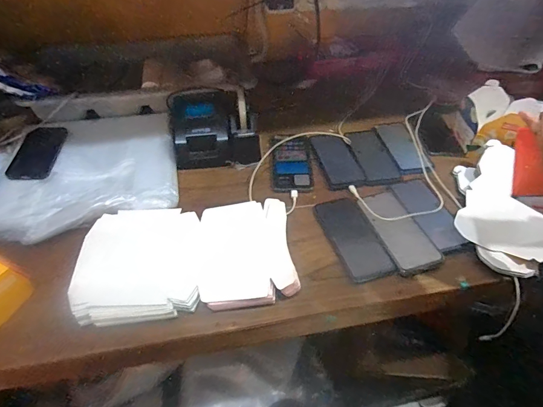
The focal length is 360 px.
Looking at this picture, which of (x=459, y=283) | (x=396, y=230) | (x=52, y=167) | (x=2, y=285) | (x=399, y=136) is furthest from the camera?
(x=399, y=136)

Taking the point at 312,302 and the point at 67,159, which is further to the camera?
the point at 67,159

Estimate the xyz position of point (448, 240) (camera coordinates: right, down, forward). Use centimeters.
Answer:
(29.5, 6.2, 59.9)

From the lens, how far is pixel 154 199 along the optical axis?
640 mm

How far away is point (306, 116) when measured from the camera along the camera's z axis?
1.00m

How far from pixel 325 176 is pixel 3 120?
0.66m

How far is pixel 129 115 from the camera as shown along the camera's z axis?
801 millimetres

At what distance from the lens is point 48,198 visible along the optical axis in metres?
0.61

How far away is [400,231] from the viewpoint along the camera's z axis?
610mm

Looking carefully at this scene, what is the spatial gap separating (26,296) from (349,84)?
32.96 inches

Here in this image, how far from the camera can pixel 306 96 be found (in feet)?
3.21

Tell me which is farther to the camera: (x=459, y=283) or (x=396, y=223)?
(x=396, y=223)

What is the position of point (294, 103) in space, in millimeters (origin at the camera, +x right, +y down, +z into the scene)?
(65, -280, 990)

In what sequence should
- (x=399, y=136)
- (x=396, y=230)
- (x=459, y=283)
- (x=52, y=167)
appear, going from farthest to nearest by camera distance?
(x=399, y=136) > (x=52, y=167) > (x=396, y=230) > (x=459, y=283)

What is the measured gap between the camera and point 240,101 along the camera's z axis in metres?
0.73

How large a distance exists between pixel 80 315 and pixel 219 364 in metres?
0.47

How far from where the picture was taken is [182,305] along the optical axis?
0.50m

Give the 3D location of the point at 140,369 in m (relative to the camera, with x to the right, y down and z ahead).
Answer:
(-0.297, 0.376, 0.807)

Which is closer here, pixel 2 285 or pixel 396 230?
pixel 2 285

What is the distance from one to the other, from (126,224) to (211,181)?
17.6cm

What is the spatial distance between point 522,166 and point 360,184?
0.28 metres

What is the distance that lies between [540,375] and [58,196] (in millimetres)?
1154

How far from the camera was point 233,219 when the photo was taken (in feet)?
1.97
